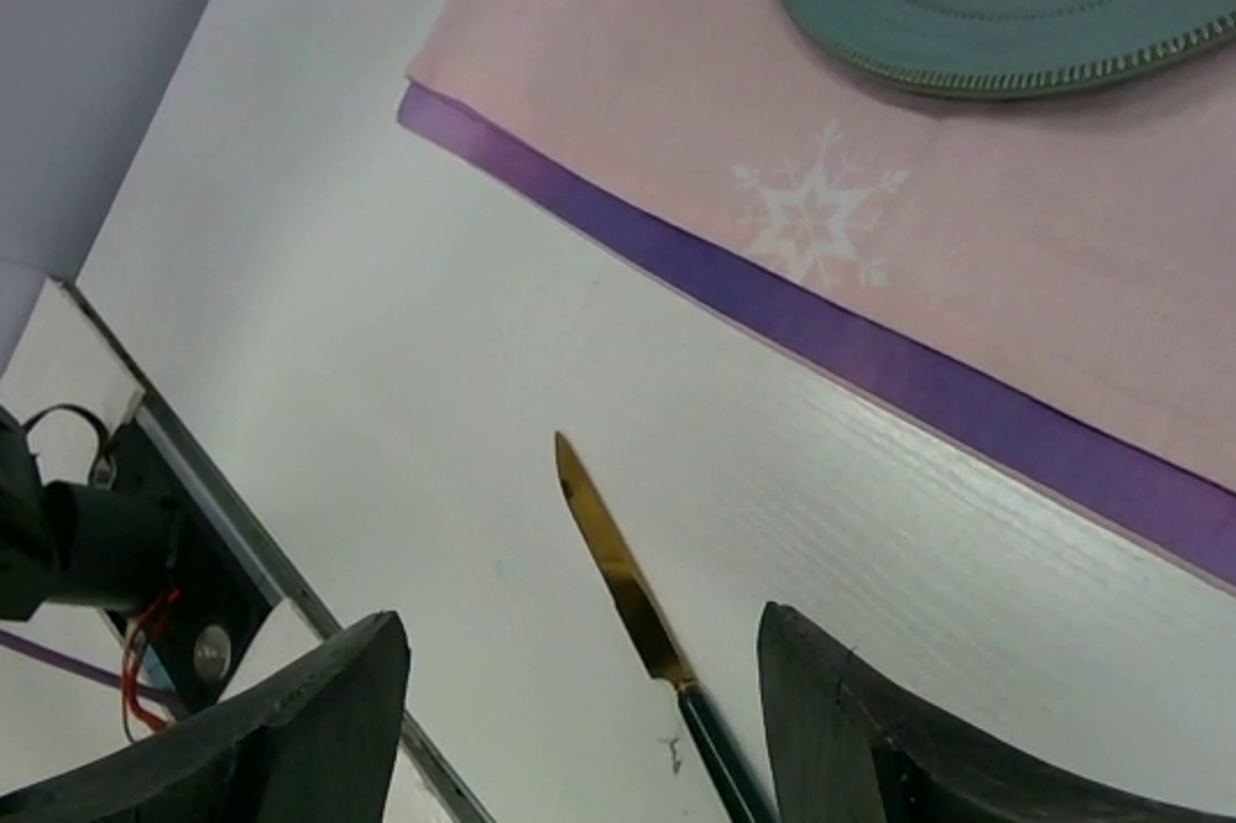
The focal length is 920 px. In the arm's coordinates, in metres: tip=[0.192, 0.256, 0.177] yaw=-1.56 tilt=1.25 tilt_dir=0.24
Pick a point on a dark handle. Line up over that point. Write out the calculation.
Dark handle: pixel (750, 812)
Spot straight below the gripper: (891, 696)
Offset right in the image ≈ -0.046 m
Offset up in the image ≈ -0.032 m
Image right, in the arm's axes = (cos(yaw), sin(yaw)) = (cos(-1.56), sin(-1.56)) = (0.011, -1.000)
Image up, in the arm's axes = (-sin(yaw), cos(yaw)) = (1.000, 0.011)
Move = offset right · image right + offset up · image up = -0.046 · (0.011, -1.000) + (-0.032) · (1.000, 0.011) = (-0.033, 0.046) m
New position = tip + move = (0.192, 0.256) + (-0.033, 0.046) = (0.159, 0.302) m
Length of the move = √((-0.033)² + 0.046²) = 0.057 m
Lined up to begin with (within 0.02 m)? 0.057 ≥ 0.02, so no
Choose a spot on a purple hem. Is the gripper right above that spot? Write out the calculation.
Purple hem: pixel (1211, 526)
Spot straight below the gripper: (891, 696)
Offset right in the image ≈ 0.087 m
Offset up in the image ≈ 0.036 m
Image right, in the arm's axes = (cos(yaw), sin(yaw)) = (cos(-1.56), sin(-1.56)) = (0.011, -1.000)
Image up, in the arm's axes = (-sin(yaw), cos(yaw)) = (1.000, 0.011)
Move = offset right · image right + offset up · image up = 0.087 · (0.011, -1.000) + 0.036 · (1.000, 0.011) = (0.037, -0.087) m
New position = tip + move = (0.192, 0.256) + (0.037, -0.087) = (0.229, 0.169) m
Length of the move = √(0.037² + (-0.087)²) = 0.095 m
Lined up (within 0.02 m)? 0.095 ≥ 0.02, so no
